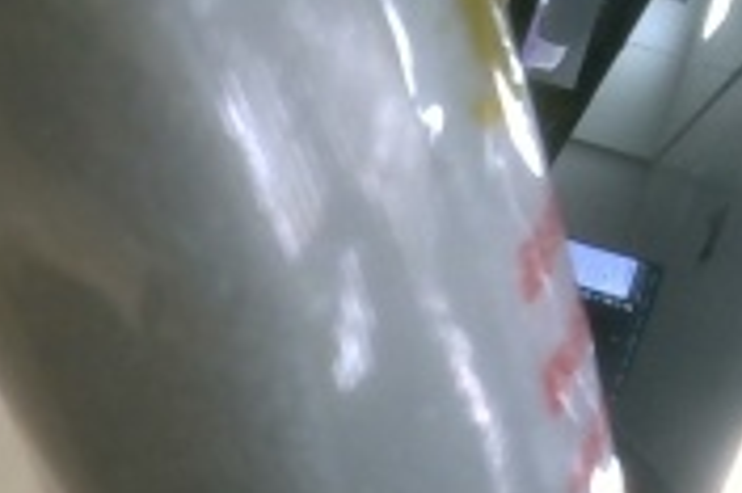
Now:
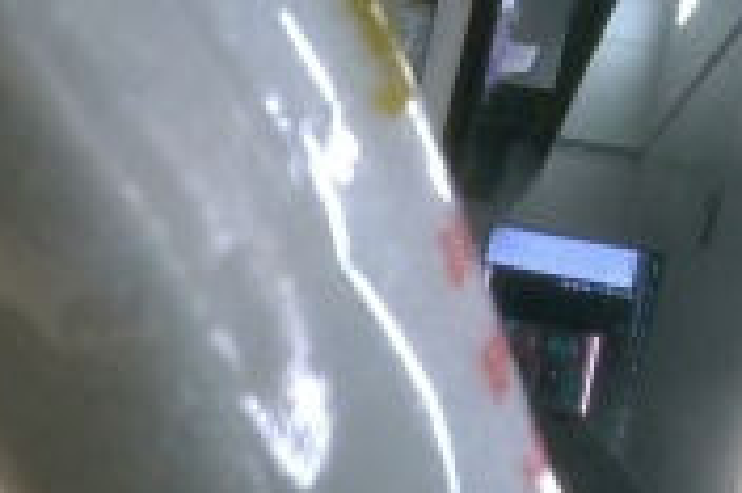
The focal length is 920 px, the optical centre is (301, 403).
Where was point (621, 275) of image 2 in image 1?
[618, 284]
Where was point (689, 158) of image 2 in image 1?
[699, 174]
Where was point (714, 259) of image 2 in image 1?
[712, 278]
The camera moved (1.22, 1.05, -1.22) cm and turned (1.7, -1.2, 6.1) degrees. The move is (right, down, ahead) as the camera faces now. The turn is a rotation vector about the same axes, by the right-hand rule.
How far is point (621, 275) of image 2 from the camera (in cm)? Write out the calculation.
In image 1: (618, 284)
Lens distortion: small
Without the rotation = (618, 284) rotated by (-1.7, 1.2, -6.1) degrees = (625, 277)
Parallax in x = 625 - 621 = 4 px, too small to triangulate
Depth by eye ≈ 368.0 cm
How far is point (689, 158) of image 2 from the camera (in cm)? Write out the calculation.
In image 1: (699, 174)
Lens distortion: small
Without the rotation = (699, 174) rotated by (-1.7, 1.2, -6.1) degrees = (694, 159)
Parallax in x = 694 - 689 = 5 px, too small to triangulate
Depth by eye ≈ 405.9 cm
